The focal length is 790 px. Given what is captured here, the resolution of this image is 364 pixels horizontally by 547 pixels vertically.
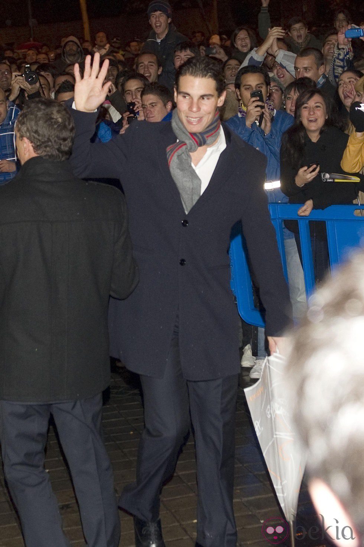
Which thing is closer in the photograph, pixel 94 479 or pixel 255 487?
pixel 94 479

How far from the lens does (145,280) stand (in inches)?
148

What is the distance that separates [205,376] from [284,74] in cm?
662

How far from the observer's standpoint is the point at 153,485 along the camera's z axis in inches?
151

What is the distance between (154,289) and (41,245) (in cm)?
64

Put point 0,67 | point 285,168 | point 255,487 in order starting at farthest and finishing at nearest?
point 0,67 → point 285,168 → point 255,487

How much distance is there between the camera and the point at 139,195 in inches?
148

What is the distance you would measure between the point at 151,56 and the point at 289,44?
2694 millimetres

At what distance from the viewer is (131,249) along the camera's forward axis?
367cm

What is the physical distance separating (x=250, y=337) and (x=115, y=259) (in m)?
3.91

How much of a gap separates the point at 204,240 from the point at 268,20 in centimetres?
847

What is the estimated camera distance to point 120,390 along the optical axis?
6684mm

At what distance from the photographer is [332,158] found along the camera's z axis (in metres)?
6.39

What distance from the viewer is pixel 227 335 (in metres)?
3.81

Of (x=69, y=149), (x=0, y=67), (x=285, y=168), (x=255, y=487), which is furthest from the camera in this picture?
(x=0, y=67)

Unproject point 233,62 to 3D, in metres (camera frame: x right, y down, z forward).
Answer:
(0.66, -2.71, 10.20)

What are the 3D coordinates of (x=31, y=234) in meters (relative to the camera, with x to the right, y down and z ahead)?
(-0.63, -0.16, 3.32)

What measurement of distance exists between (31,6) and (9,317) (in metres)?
33.8

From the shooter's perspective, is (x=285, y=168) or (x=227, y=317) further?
(x=285, y=168)

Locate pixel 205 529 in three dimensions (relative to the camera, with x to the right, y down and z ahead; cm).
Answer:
(11, 122, 377)

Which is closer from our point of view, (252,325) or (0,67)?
(252,325)

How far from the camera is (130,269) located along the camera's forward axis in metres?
3.64

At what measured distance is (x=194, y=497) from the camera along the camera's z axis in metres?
4.56
